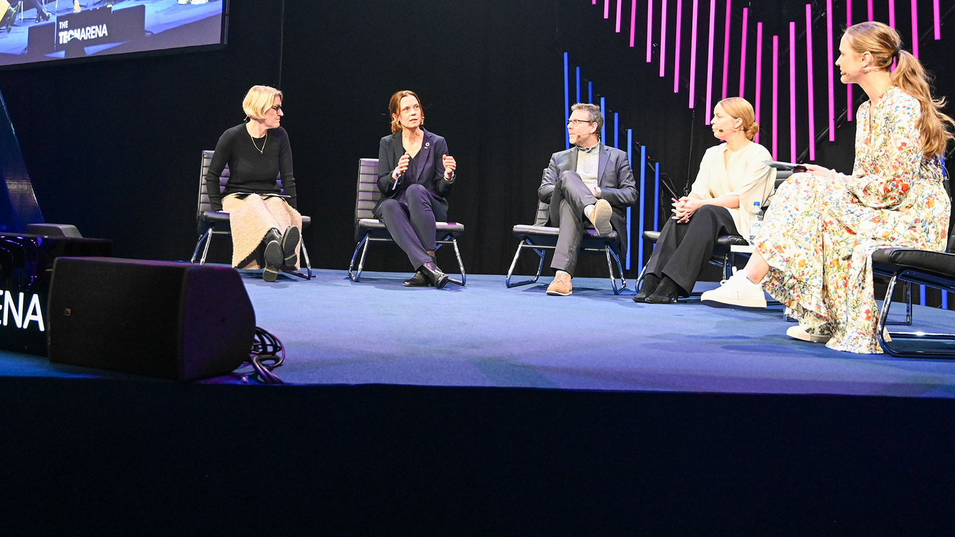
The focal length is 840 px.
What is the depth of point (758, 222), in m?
4.32
